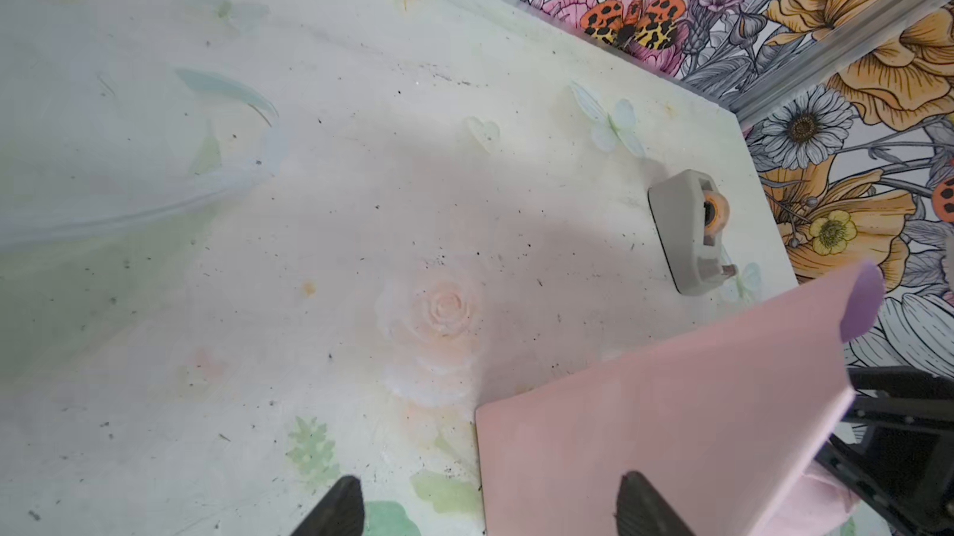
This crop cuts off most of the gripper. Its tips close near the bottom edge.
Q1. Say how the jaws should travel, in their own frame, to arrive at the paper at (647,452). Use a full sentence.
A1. The hand-frame displacement from the fingertips to the paper at (647,452) is 2.3 inches to the right, 1.3 inches down and 1.6 inches forward.

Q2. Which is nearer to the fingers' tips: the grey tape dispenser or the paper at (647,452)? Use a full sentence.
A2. Relative to the fingertips, the closer of the grey tape dispenser and the paper is the paper.

